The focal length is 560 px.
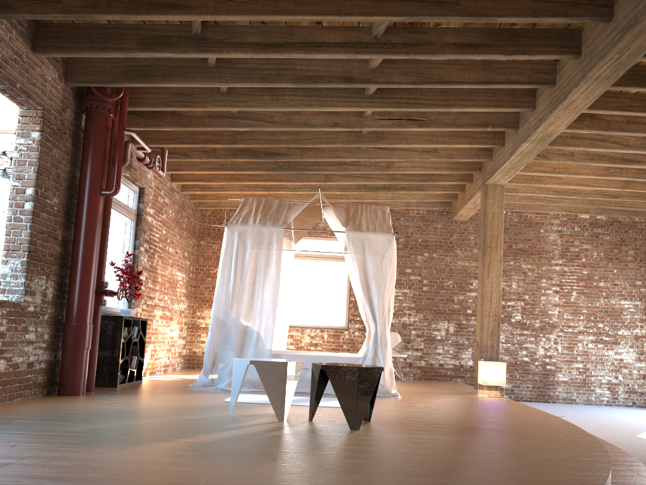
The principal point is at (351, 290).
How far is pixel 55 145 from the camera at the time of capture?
5423 mm

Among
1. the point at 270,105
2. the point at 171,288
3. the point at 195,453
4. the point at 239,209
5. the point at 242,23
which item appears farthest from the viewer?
the point at 171,288

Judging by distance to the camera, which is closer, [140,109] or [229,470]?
[229,470]

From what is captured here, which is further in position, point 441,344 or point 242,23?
point 441,344

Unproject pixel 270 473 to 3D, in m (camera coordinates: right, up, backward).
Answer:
(-0.40, -0.92, -2.81)

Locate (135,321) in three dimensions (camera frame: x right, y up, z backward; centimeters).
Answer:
(-276, -40, -713)

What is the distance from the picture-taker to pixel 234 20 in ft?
14.7

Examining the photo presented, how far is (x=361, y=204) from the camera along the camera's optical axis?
26.8 ft

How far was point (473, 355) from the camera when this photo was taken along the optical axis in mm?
10701

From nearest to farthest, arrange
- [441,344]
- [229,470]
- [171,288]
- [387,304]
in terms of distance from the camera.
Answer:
[229,470], [387,304], [171,288], [441,344]

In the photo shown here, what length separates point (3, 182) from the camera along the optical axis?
51.7 feet

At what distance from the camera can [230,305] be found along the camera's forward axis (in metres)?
7.10

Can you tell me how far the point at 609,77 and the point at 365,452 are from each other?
12.8ft

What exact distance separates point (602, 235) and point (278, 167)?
6.61 meters

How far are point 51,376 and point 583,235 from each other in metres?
9.50

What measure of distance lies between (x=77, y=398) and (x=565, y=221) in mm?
9185

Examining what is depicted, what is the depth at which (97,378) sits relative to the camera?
653 centimetres

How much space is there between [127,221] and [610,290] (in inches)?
347

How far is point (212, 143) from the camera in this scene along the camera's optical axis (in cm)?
731

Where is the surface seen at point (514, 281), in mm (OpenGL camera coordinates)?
(3190, 170, -10844)

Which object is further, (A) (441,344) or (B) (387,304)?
(A) (441,344)

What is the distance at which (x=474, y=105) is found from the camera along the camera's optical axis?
6.21 m

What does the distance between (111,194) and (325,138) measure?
9.29 feet
